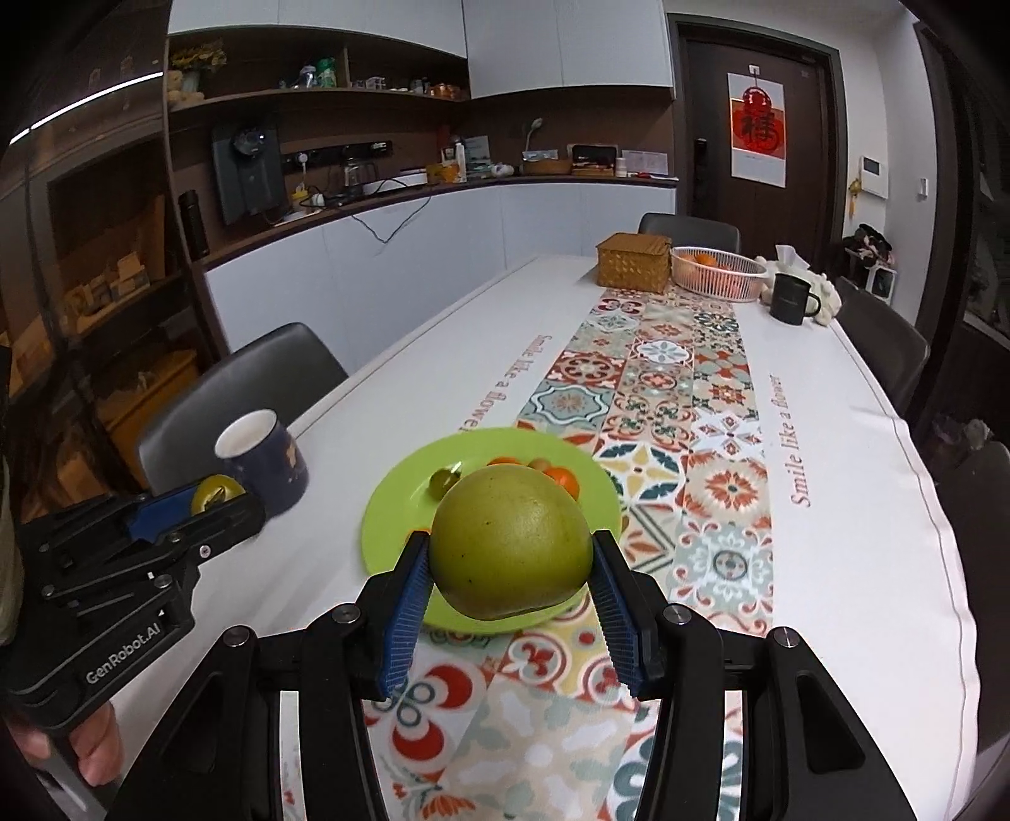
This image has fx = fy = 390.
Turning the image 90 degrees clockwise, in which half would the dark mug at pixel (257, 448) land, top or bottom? Top
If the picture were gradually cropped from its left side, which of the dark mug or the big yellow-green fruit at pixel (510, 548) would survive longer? The big yellow-green fruit
